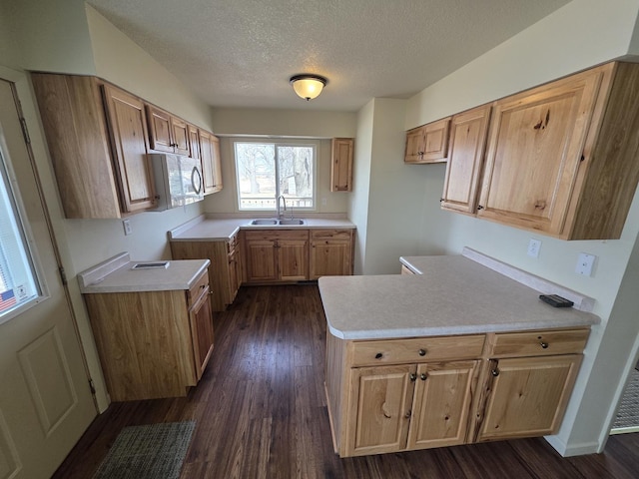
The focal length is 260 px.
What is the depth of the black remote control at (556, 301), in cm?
147.3
